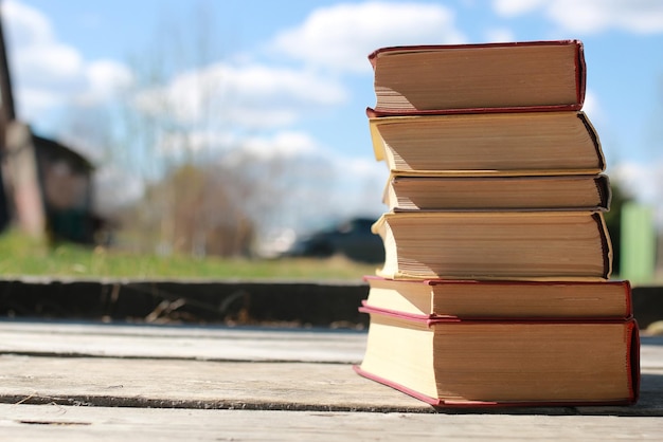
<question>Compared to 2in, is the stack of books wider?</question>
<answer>yes</answer>
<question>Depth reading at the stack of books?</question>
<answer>29.3in</answer>
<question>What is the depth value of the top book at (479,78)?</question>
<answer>29.9in</answer>
